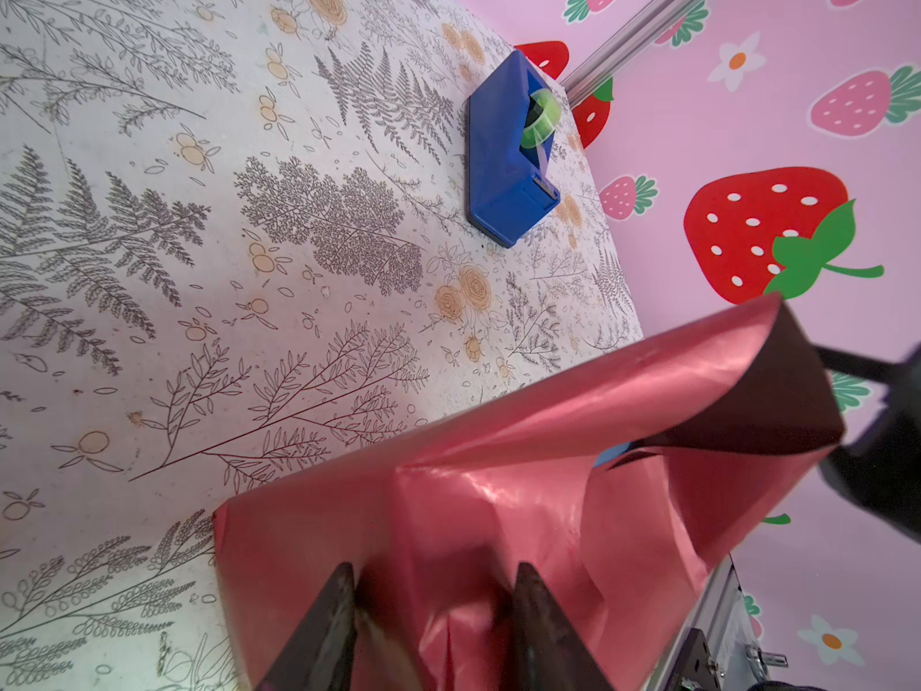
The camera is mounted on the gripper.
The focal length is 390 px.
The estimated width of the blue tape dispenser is 3 inches.
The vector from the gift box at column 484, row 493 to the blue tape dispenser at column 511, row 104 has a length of 14 inches.
